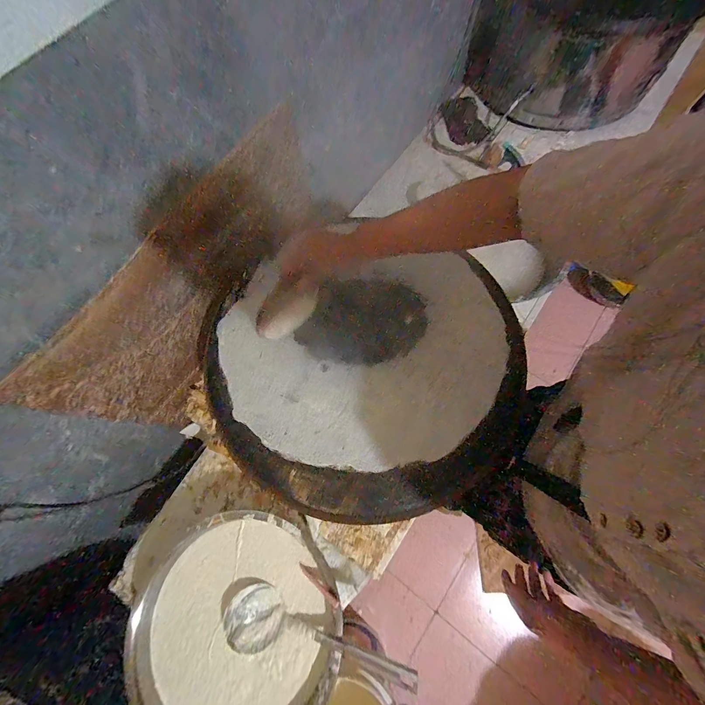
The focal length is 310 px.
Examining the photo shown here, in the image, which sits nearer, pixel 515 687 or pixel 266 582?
pixel 266 582

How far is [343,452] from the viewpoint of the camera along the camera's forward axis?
483mm

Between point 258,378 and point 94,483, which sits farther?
point 94,483

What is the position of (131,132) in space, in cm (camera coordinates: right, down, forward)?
(-29.9, -29.8, 41.9)

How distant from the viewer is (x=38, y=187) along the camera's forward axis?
37.2cm

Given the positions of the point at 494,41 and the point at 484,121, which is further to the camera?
the point at 484,121

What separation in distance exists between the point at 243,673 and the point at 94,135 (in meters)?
0.919

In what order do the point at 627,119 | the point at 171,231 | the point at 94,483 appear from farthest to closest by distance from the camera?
the point at 627,119 → the point at 94,483 → the point at 171,231

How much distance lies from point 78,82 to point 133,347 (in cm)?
39.7

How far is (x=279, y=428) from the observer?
1.640ft

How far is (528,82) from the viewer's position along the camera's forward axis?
0.895 m

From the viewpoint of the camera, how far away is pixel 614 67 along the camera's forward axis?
2.801 ft

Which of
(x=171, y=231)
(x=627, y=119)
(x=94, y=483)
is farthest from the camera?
(x=627, y=119)

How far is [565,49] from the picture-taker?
0.773 metres

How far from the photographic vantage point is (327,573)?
59.7 centimetres

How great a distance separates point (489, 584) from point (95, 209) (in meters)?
1.546

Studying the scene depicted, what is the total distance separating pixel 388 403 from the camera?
505mm

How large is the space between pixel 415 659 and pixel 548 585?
35.46 inches

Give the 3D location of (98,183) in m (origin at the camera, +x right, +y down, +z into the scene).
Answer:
(-0.341, -0.227, 0.415)

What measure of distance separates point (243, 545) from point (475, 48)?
138.5cm

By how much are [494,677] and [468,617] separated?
173mm

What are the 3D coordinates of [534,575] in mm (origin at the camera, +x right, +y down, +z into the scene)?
(324, 397, 550)

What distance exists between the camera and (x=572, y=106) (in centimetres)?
98.3
